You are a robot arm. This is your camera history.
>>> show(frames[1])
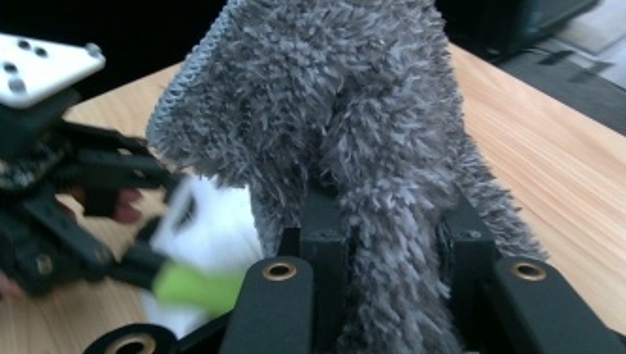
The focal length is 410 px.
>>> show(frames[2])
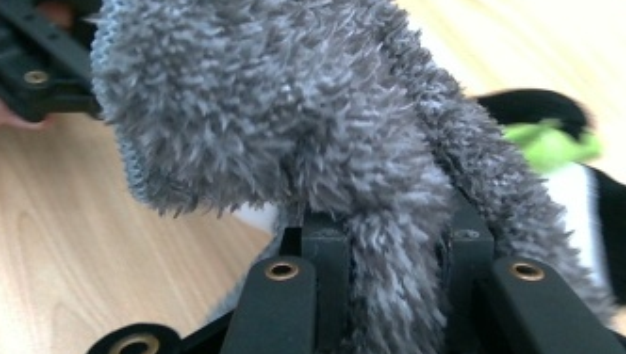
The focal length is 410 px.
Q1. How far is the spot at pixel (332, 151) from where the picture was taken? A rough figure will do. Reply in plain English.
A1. Estimated at 8 centimetres.

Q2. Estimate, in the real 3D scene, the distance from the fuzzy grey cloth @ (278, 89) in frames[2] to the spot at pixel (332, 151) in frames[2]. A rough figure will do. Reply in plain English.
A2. Around 2 centimetres.

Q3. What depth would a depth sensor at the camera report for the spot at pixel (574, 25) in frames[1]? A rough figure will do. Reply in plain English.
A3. 162 centimetres from the camera.

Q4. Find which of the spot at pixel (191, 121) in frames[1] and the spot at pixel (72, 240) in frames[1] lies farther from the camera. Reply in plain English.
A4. The spot at pixel (72, 240) in frames[1] is more distant.

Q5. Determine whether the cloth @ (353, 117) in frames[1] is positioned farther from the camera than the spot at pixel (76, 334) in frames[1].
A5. Nope.

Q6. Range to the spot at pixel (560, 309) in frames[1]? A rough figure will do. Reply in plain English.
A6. Depth: 6 centimetres.

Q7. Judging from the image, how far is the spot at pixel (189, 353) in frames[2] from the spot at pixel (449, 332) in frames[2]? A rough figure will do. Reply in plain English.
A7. 5 centimetres or so.

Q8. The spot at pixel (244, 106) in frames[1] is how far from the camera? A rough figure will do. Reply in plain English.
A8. Maybe 10 centimetres.

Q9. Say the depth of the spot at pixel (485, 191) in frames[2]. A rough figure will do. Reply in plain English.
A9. 9 centimetres or so.

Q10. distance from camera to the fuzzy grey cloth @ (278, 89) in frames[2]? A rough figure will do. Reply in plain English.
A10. It's about 9 centimetres away.

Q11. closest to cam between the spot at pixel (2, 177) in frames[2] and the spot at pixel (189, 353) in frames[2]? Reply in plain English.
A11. The spot at pixel (189, 353) in frames[2] is nearer the lens.

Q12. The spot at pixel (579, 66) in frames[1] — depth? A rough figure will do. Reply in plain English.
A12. I'd say 145 centimetres.

